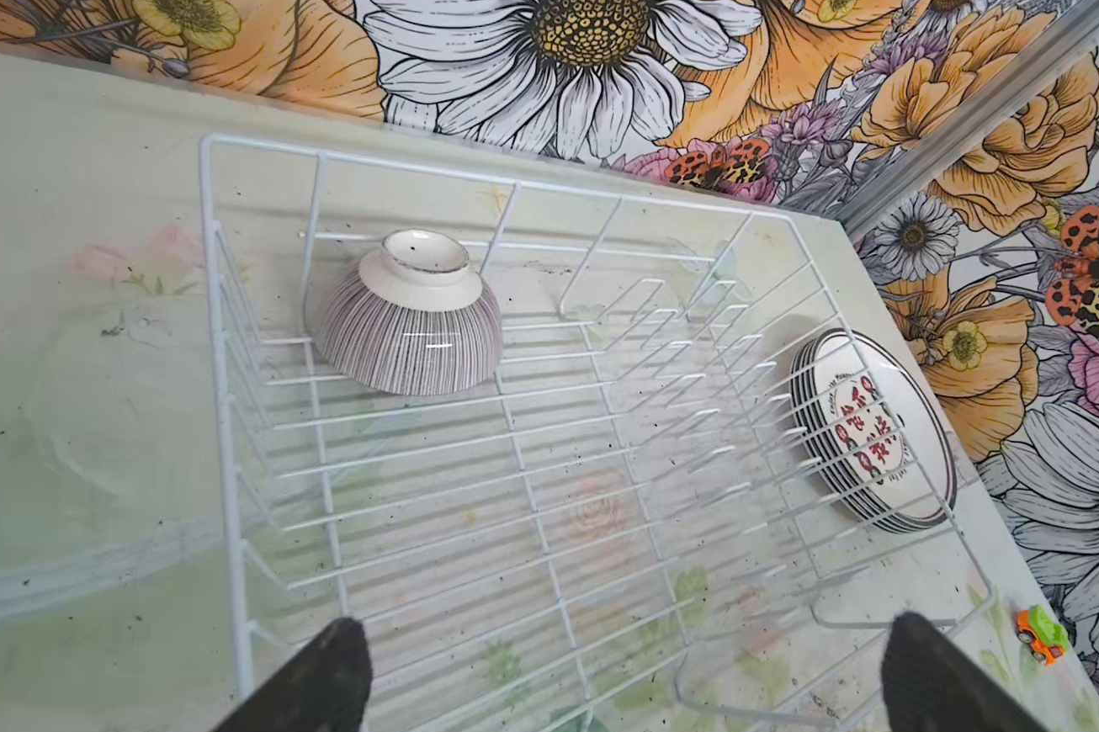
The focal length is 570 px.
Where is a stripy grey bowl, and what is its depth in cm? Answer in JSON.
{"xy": [406, 328], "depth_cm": 31.3}
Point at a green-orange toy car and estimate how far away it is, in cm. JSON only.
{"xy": [1040, 629], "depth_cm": 58.7}
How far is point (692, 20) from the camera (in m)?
0.52
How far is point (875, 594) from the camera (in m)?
0.51
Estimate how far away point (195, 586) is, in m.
0.27
